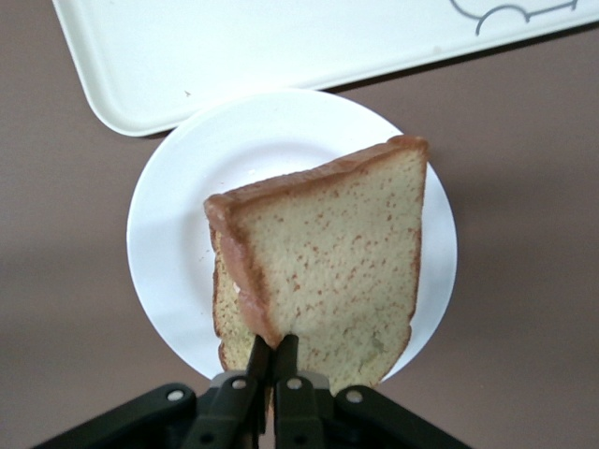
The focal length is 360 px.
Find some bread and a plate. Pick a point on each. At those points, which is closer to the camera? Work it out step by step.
Bread: at (316, 243), depth ≈ 15.2 cm
Plate: at (248, 139), depth ≈ 23.7 cm
Comparison: 15.2 < 23.7
Closer to the camera: bread
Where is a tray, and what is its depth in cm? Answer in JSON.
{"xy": [156, 61], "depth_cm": 25.5}
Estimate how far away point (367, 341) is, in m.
0.189
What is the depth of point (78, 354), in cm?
32.1
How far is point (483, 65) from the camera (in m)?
0.235
